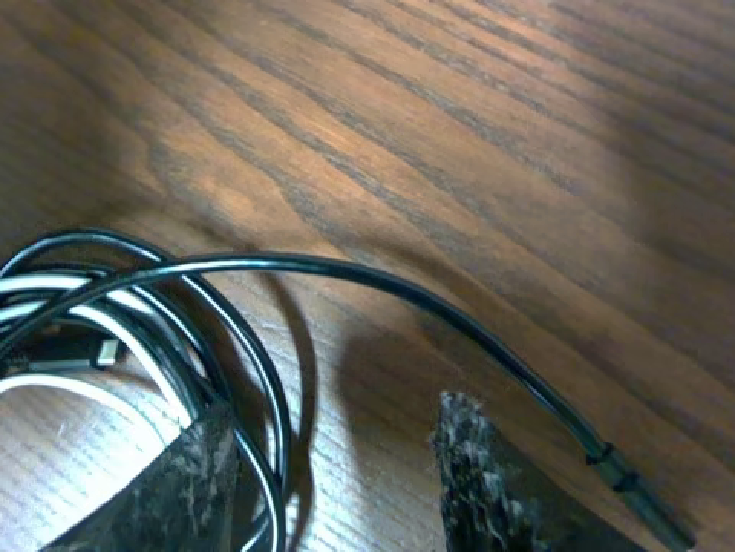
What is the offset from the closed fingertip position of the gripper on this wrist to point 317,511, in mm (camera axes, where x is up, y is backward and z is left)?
(-26, -32, 5)

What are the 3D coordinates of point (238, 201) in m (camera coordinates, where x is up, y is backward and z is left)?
(0.021, -0.139, 0.037)

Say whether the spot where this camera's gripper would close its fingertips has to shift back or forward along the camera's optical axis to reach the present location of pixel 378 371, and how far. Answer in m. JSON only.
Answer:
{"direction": "forward", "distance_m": 0.036}

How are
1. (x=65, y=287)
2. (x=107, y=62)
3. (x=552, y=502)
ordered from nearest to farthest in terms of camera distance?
(x=552, y=502) < (x=65, y=287) < (x=107, y=62)

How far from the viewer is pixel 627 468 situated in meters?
0.123

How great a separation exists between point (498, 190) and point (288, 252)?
5.8 cm

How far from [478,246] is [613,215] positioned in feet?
0.112

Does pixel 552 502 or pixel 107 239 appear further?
pixel 107 239

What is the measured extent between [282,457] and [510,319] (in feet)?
0.223

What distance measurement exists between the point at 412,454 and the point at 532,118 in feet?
0.306

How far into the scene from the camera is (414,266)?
13.3cm

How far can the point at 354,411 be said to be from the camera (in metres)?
0.129

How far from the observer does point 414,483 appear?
0.126m

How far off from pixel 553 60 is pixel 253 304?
4.13 inches

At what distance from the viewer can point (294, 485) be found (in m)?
0.128

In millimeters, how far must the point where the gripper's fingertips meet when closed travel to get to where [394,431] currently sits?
37

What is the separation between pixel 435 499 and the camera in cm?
8.1

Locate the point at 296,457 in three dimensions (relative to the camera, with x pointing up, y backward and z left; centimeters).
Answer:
(-4.7, -12.9, 1.9)

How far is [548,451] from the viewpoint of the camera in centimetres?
12.5

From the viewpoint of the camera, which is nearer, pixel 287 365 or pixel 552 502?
pixel 552 502

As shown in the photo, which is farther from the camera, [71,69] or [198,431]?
[71,69]

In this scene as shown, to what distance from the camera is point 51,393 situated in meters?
0.136

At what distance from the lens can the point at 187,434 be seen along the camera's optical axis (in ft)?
0.275

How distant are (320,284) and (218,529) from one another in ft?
0.222

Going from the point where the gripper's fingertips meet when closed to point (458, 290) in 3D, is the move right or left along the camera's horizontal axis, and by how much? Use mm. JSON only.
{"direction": "right", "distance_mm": 31}

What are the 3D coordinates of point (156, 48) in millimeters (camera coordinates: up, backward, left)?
(71, -148, 65)

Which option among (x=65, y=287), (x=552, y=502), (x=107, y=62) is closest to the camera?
(x=552, y=502)
